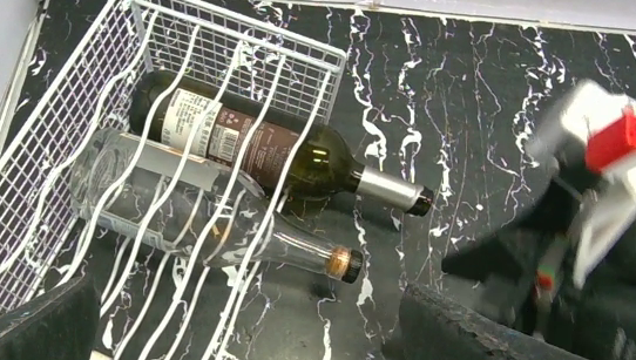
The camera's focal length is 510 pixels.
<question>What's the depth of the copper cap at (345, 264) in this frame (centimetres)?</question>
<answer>Roughly 42.8 cm.</answer>
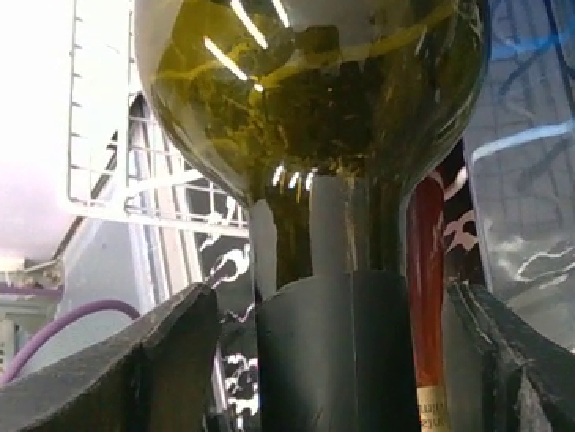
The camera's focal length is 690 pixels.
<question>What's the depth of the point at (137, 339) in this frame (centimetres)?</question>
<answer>Roughly 10.7 cm.</answer>
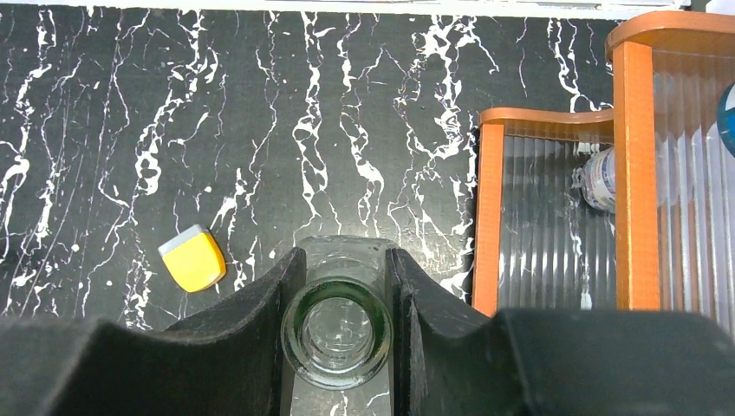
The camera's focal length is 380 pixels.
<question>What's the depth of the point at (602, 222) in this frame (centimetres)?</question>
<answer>Roughly 36.2 cm.</answer>
